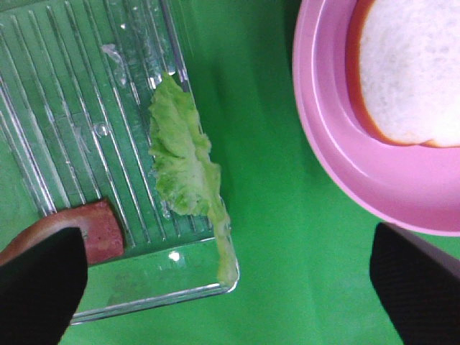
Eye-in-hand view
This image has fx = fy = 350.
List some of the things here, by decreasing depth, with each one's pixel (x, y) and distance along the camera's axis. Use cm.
1. pink plate: [417, 188]; 22.9 cm
2. clear plastic tray: [79, 79]; 21.8 cm
3. white bread slice: [403, 58]; 19.6 cm

